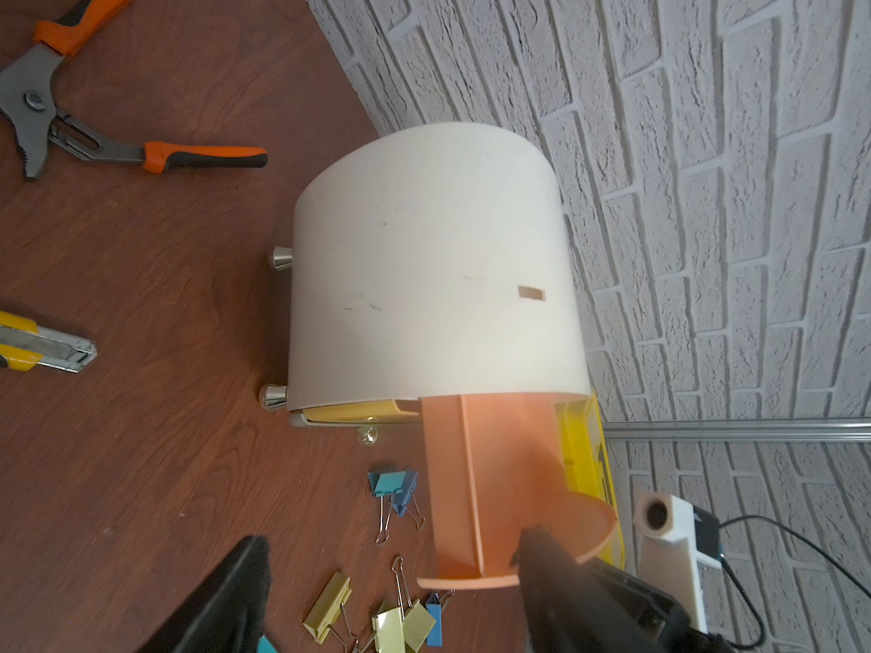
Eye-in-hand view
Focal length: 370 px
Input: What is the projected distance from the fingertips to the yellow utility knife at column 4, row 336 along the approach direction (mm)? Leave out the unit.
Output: 115
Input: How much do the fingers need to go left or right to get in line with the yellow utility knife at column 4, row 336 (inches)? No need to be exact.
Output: 8 left
